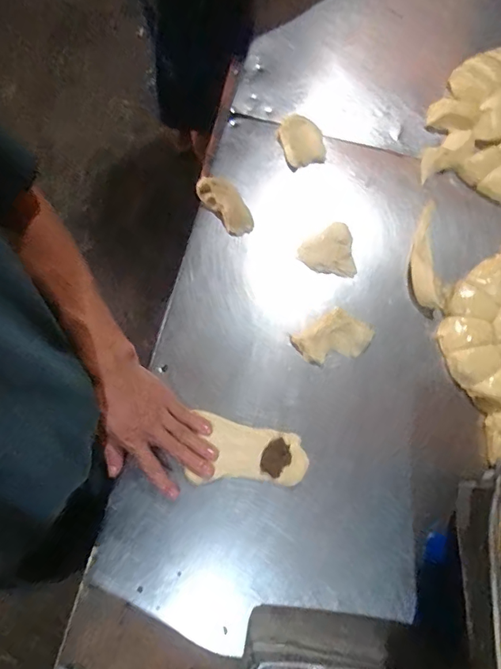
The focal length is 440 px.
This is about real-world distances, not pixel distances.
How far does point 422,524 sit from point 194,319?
37.9 cm

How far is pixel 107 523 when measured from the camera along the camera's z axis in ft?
1.675

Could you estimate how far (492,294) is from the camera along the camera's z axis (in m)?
0.579

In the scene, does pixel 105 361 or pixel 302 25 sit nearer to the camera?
pixel 105 361

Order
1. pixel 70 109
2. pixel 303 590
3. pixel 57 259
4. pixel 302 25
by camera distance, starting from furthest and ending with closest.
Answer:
pixel 70 109 > pixel 302 25 > pixel 303 590 > pixel 57 259

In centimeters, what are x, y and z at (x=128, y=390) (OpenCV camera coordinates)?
(-13.5, 6.2, 48.1)

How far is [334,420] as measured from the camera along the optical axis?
54.9 cm

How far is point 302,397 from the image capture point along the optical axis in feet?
1.821

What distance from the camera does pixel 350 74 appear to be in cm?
72.1

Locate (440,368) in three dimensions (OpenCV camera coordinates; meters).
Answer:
(0.246, 0.044, 0.566)

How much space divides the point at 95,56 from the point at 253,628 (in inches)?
93.55

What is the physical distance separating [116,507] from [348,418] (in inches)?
11.84

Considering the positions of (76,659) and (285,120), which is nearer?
(76,659)

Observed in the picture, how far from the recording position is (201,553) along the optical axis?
0.501 m

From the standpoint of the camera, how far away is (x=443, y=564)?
19.86 inches

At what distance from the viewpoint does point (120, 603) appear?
48.4cm

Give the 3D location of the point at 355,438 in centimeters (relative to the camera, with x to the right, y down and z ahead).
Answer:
(13.0, 12.8, 54.3)

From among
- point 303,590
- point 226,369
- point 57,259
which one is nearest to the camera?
point 57,259

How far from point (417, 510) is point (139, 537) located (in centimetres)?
33.0

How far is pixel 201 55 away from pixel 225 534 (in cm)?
85.6

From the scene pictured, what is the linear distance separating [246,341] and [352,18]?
1.965 ft

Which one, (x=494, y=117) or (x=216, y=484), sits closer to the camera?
(x=216, y=484)

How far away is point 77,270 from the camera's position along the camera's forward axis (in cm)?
45.4
